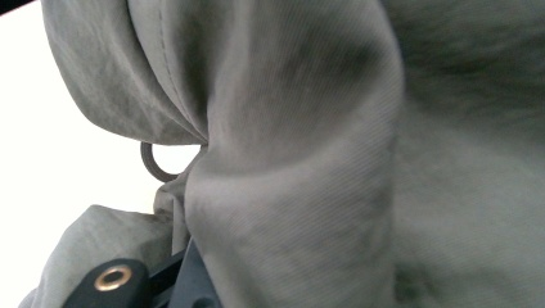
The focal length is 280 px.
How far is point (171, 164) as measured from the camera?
296mm

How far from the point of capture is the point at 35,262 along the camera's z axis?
246mm

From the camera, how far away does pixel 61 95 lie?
1.172 ft

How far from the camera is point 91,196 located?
281 mm
